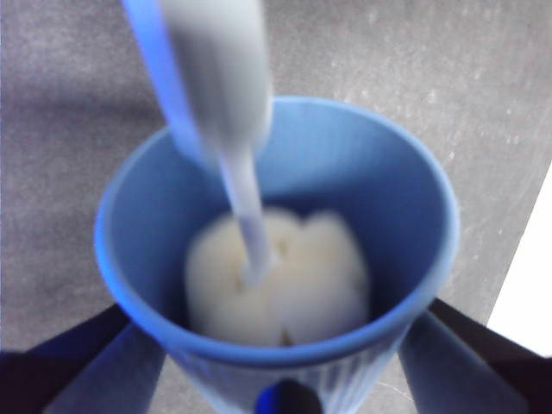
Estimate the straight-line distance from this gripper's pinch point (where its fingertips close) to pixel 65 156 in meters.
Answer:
0.098

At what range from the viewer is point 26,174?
146mm

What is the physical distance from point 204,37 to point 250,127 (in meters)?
0.024

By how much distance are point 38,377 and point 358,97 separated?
240 mm

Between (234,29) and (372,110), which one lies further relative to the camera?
(372,110)

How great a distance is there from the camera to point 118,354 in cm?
7.3

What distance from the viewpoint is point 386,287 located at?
0.383 feet

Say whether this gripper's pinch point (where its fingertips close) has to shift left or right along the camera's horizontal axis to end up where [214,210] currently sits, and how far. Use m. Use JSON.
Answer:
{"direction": "left", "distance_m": 0.022}

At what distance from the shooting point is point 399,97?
28.9 centimetres

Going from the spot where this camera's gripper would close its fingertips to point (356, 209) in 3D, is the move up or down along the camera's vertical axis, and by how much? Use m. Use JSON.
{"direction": "up", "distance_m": 0.025}

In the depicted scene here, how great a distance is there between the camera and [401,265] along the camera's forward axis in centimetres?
10.9

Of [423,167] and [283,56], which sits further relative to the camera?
[283,56]

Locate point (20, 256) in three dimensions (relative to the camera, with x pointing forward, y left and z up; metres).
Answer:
(0.155, 0.104, -0.020)

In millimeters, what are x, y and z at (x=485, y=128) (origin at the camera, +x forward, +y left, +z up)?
(412, -213, 82)

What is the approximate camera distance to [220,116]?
9.8 centimetres

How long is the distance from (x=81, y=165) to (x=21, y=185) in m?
0.022

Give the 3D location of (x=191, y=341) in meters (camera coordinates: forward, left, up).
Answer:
(0.065, 0.015, -0.023)

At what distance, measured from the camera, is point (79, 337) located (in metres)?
0.074

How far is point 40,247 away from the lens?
0.158 meters

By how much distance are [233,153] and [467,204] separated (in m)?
0.430

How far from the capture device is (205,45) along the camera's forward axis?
0.317 ft

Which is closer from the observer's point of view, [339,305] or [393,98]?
[339,305]

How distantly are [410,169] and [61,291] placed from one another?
15.5 centimetres

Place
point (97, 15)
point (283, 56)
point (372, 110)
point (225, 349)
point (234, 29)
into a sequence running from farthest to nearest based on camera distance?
1. point (372, 110)
2. point (283, 56)
3. point (97, 15)
4. point (234, 29)
5. point (225, 349)

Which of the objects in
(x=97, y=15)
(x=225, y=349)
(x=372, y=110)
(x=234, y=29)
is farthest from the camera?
(x=372, y=110)

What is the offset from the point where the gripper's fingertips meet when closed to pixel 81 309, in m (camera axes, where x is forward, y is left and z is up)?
(0.047, 0.093, -0.022)

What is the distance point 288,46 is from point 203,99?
0.124 metres
